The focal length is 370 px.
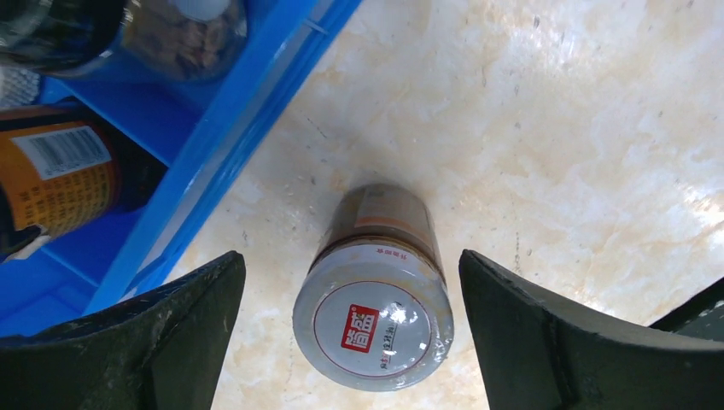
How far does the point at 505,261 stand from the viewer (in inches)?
8.95

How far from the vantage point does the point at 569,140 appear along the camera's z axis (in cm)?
19.9

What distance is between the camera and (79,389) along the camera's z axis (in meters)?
0.060

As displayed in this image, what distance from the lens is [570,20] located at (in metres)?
0.180

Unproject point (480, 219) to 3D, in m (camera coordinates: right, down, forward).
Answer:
(0.070, 0.007, 0.219)

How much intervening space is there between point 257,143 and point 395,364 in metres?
0.140

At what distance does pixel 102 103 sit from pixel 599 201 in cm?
25.5

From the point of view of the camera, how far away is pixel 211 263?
0.409ft

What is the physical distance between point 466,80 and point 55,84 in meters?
0.233

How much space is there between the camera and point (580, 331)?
0.237ft

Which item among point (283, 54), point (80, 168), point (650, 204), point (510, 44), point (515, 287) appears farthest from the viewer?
point (650, 204)

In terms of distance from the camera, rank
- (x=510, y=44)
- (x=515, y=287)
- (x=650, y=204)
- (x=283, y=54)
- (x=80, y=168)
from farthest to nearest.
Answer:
(x=650, y=204) → (x=510, y=44) → (x=80, y=168) → (x=283, y=54) → (x=515, y=287)

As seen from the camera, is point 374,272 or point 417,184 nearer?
point 374,272

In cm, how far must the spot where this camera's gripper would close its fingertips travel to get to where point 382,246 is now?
1.7

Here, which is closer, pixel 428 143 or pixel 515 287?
pixel 515 287

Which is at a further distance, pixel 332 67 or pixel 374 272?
pixel 332 67

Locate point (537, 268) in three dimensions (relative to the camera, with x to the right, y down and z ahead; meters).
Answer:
(0.108, 0.038, 0.227)

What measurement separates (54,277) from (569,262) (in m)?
0.341

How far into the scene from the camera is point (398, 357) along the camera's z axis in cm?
13.8

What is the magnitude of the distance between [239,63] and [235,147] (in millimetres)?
84

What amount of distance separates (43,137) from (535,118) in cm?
22.7

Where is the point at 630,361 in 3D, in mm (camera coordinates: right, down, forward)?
(42, 24, 57)

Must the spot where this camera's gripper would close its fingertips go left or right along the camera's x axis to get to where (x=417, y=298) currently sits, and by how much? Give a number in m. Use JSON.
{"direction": "right", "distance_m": 0.023}

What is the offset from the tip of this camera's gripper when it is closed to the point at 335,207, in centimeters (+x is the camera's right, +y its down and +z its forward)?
(-1.3, -2.1, 7.7)

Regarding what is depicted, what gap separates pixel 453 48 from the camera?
0.621 feet

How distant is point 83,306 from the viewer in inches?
10.01

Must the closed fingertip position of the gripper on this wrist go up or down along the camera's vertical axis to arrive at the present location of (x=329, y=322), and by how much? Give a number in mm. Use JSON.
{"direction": "down", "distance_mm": 22}
